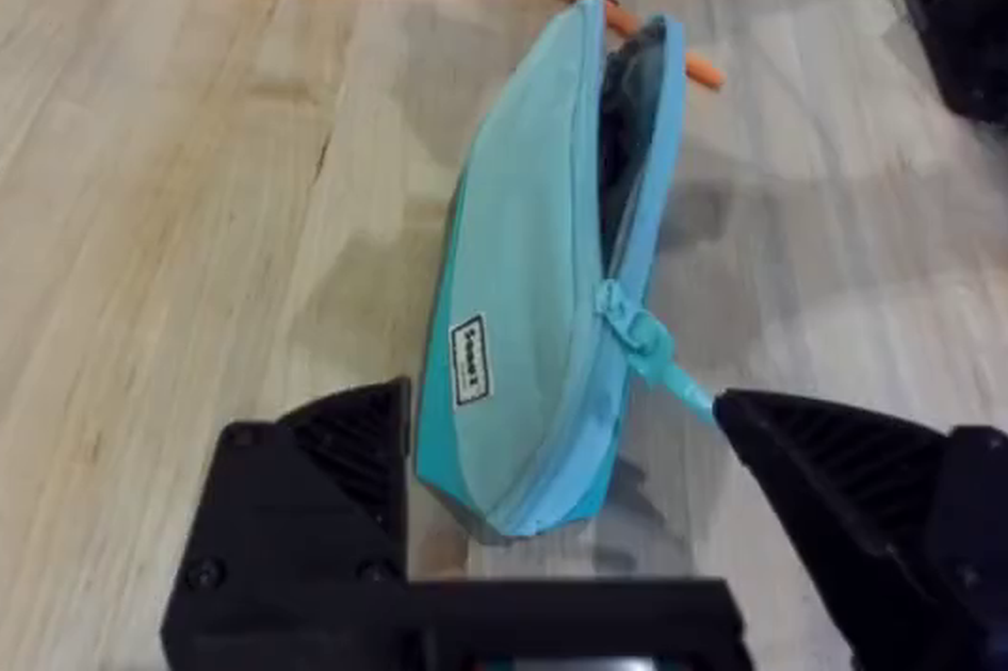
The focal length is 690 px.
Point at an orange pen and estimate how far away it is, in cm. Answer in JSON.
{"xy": [703, 74], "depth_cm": 41.7}
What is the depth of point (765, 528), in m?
0.29
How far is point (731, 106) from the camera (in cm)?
41.4
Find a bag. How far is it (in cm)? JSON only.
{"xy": [541, 328], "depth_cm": 22.5}
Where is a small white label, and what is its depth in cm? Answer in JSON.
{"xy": [470, 351], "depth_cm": 25.6}
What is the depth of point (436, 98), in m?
0.38
